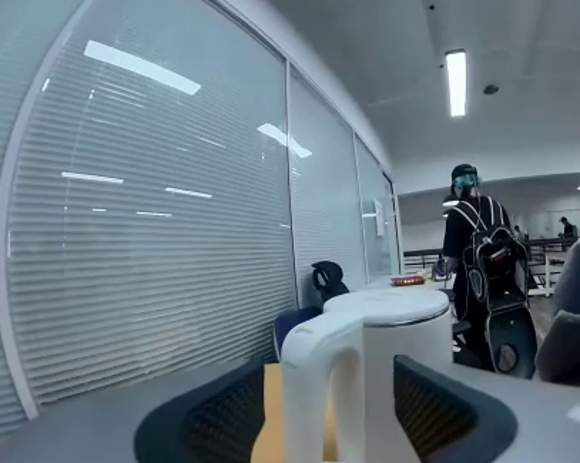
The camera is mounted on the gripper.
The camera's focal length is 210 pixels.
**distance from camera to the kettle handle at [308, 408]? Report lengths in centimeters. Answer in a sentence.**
The distance between the lens and the kettle handle at [308, 408] is 11.9 cm.

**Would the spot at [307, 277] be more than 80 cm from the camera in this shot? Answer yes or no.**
yes

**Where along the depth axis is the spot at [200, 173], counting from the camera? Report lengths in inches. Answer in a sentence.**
The z-distance from the camera to the spot at [200, 173] is 31.2 in.

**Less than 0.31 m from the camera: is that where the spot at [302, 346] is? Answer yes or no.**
yes

